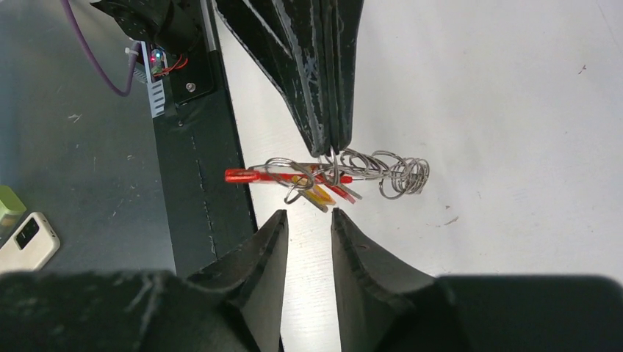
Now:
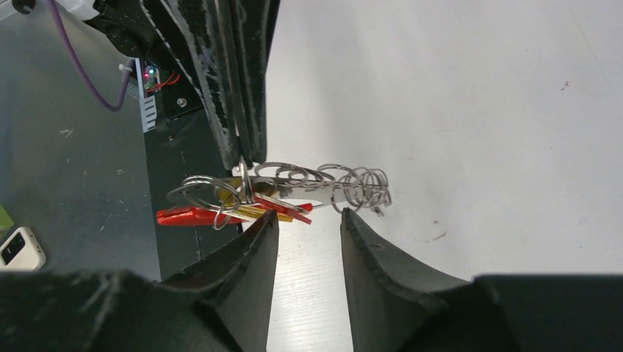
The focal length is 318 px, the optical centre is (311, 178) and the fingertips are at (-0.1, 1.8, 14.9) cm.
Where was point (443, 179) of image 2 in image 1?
[456, 164]
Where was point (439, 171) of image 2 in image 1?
[453, 156]
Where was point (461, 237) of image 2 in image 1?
[472, 222]
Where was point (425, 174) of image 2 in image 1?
[438, 160]
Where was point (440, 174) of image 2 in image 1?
[453, 160]
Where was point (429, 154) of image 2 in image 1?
[443, 139]
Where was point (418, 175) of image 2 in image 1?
[431, 160]
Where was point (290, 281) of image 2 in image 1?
[303, 265]
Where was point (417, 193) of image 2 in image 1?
[430, 178]
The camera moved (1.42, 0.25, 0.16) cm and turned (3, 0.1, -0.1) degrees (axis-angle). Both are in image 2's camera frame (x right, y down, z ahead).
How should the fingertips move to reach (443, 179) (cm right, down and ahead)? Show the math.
Same point in image 1: (456, 164)
Lens distortion: small
Without the rotation = (456, 164) rotated by (-3, -0.1, 0.1) degrees = (455, 181)
Shift in x = 455 - 443 = 12 px
Pixels from centre = 455 - 311 = 144 px
Depth = (focal length * move right - pixels from centre * move ahead) / shift = (318 * 1.42 - 144 * 0.16) / 12 = (451.56 - 23.04) / 12 = 428.52 / 12 = 35.7 cm
Right of the camera = (x - centre x) * depth / focal length = (443 - 311) * 35.7 / 318 = 14.8 cm
Down from the camera = (y - centre y) * depth / focal length = (179 - 178) * 35.7 / 318 = 0.1 cm
Offset = (right, down, depth) - fingertips = (14.8, 0.1, 35.7) - (-0.1, 1.8, 14.9) = (14.9, -1.7, 20.8) cm
Is that point where the fingertips would close? no
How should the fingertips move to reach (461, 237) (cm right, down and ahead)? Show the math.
Same point in image 1: (472, 222)
Lens distortion: small
Without the rotation = (472, 222) rotated by (-3, -0.1, 0.1) degrees = (473, 239)
Shift in x = 473 - 461 = 12 px
Pixels from centre = 473 - 311 = 162 px
Depth = (focal length * move right - pixels from centre * move ahead) / shift = (318 * 1.42 - 162 * 0.16) / 12 = (451.56 - 25.92) / 12 = 425.64 / 12 = 35.5 cm
Right of the camera: about 16.9 cm
Down from the camera: about 6.6 cm
Offset = (right, down, depth) - fingertips = (16.9, 6.6, 35.5) - (-0.1, 1.8, 14.9) = (17.0, 4.8, 20.6) cm
Is that point where the fingertips would close? no
